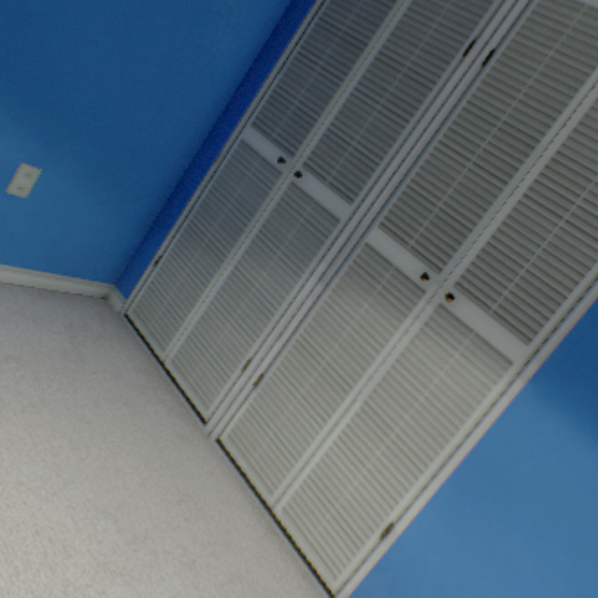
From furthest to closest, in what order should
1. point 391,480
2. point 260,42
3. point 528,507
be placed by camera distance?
point 260,42 → point 391,480 → point 528,507

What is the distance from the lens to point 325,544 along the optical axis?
1991 mm

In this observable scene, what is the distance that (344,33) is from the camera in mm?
2230

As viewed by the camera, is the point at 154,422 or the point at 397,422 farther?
the point at 154,422

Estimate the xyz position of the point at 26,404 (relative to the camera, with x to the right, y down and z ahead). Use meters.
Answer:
(-0.87, 0.33, 1.92)

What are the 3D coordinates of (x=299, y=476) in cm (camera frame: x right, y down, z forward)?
(1, 63, 208)

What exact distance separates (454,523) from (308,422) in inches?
23.8

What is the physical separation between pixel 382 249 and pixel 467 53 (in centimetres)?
73

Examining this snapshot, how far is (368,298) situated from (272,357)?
46 centimetres

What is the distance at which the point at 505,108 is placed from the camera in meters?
1.82

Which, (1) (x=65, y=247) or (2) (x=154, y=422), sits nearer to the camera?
(2) (x=154, y=422)

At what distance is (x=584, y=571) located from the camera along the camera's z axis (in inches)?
60.0

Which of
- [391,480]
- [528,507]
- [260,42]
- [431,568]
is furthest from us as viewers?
[260,42]

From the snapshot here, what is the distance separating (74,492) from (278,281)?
99 centimetres

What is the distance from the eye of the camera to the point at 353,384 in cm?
201

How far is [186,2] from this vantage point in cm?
214

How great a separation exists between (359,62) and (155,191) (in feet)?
3.49

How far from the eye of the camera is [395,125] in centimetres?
204

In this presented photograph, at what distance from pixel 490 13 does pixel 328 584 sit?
2.00 meters

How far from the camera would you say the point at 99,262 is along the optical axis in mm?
2667

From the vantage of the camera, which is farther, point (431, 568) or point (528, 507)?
point (431, 568)

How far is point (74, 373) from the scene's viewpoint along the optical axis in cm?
220

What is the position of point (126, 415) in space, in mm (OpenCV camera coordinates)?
(-622, 419, 2169)
